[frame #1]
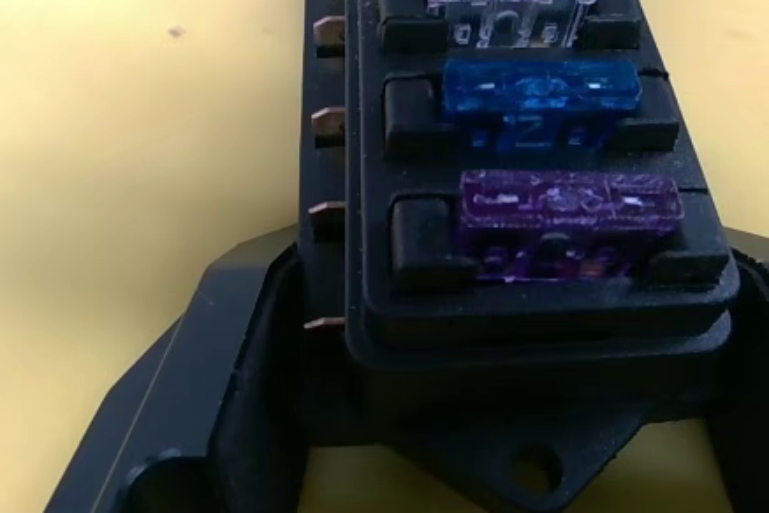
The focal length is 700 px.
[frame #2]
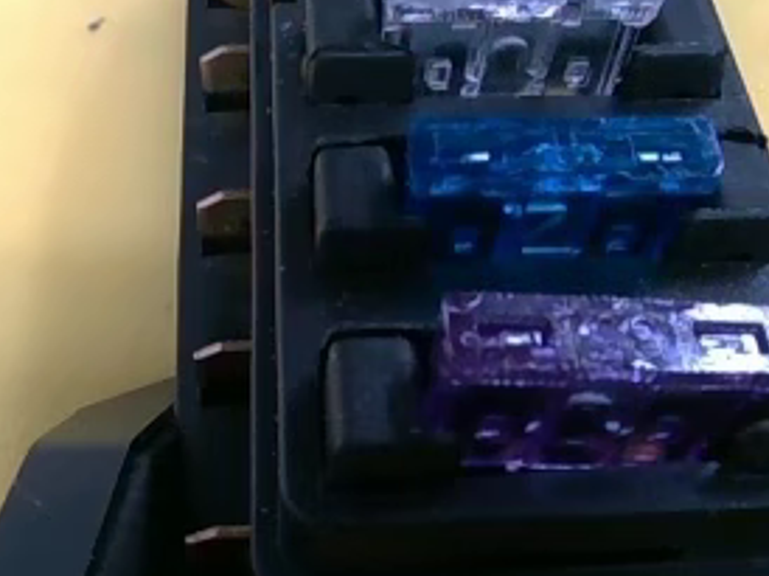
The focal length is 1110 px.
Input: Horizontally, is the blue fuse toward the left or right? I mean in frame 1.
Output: right
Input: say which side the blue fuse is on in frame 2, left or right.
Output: right
